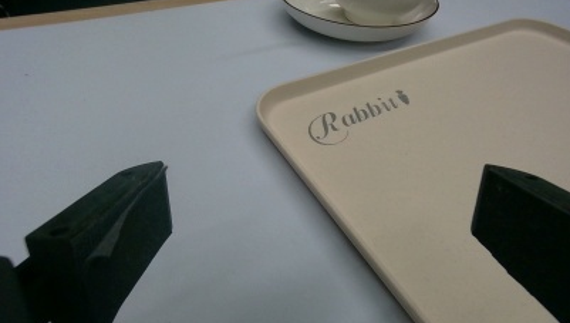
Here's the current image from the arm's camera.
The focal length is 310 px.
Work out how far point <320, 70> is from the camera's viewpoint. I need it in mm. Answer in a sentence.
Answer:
In camera coordinates, point <320, 70> has a depth of 292 millimetres.
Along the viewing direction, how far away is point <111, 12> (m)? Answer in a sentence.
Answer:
From the lens, point <111, 12> is about 0.413 metres away.
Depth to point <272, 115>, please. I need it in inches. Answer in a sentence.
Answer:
From the viewpoint of this photo, point <272, 115> is 9.3 inches away.
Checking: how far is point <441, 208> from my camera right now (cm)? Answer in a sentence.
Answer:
The camera is separated from point <441, 208> by 18.2 centimetres.
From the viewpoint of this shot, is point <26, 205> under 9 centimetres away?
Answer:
no
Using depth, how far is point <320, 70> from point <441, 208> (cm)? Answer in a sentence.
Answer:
Point <441, 208> lies at a distance from point <320, 70> of about 16.9 centimetres.
